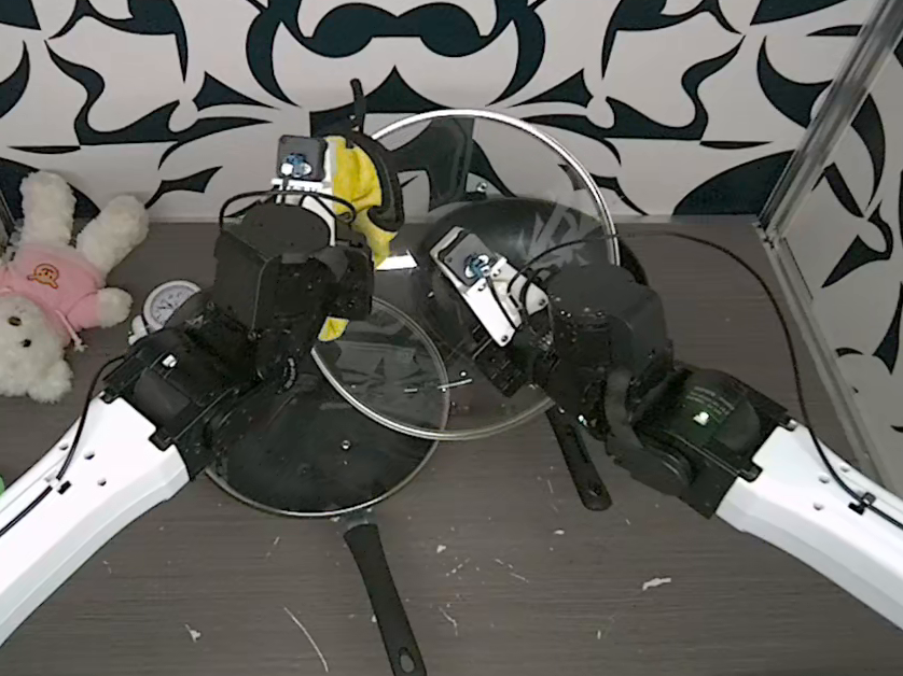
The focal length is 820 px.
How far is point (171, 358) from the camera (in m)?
0.504
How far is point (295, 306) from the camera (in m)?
0.513
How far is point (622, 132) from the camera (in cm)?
117.9
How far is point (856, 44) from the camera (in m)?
1.042
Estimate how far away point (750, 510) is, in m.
0.489
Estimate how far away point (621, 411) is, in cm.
53.2
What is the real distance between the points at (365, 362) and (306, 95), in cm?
38.8
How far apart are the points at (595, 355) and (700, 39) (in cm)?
70.6
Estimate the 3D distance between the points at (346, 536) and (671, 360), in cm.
42.1
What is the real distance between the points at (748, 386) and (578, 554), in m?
0.447
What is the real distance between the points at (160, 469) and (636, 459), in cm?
29.5
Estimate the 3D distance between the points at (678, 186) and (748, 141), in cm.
11.3
